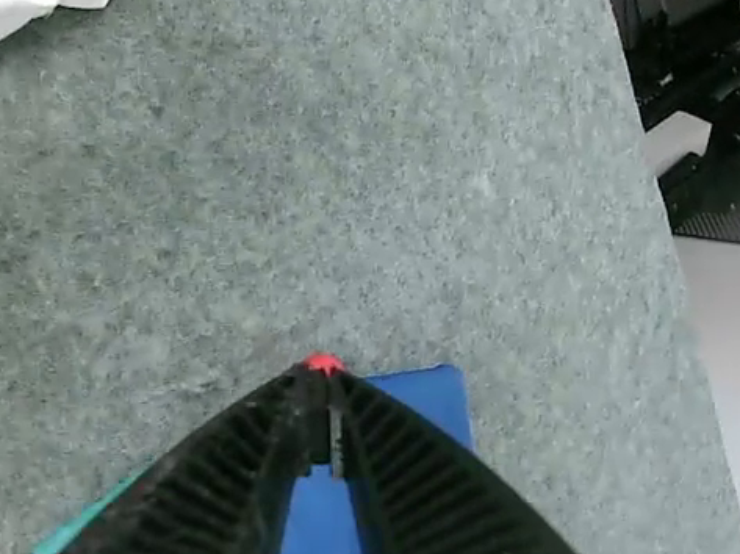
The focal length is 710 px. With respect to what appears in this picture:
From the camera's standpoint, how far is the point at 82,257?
0.873 ft

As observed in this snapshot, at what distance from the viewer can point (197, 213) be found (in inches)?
11.17

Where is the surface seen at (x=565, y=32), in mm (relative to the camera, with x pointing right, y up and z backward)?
(97, 122, -357)

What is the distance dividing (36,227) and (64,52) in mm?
63

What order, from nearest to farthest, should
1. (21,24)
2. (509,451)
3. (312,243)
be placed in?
(21,24) < (312,243) < (509,451)

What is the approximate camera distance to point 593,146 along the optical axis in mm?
376

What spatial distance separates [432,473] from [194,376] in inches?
8.05

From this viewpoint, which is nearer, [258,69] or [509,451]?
[258,69]

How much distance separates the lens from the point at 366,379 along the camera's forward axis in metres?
0.322

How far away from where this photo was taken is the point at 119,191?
269 millimetres

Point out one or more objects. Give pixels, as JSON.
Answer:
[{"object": "blue shirt", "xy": [421, 404]}]

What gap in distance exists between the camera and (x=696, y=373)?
0.440m

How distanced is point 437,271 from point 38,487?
7.56 inches

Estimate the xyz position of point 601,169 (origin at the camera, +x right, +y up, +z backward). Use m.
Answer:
(0.123, 0.057, -0.380)

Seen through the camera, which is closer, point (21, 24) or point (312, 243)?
point (21, 24)

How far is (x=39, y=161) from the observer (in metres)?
0.256

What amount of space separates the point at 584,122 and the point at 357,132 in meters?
0.132

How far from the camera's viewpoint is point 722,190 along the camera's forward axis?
1.206m
